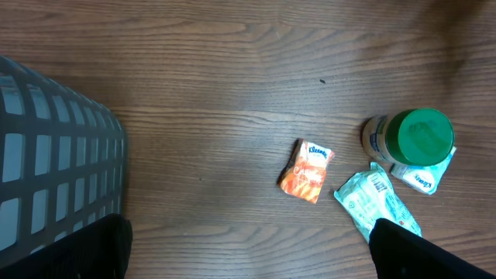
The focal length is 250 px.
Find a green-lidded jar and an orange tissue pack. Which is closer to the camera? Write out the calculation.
Green-lidded jar: at (408, 136), depth ≈ 27.7 cm
Orange tissue pack: at (304, 173), depth ≈ 32.6 cm
Compare the depths: 27.7 < 32.6
Closer to the camera: green-lidded jar
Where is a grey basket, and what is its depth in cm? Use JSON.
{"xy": [64, 136], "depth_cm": 19.3}
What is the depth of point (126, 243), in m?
0.100
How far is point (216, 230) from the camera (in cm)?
35.4
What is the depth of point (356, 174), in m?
0.358
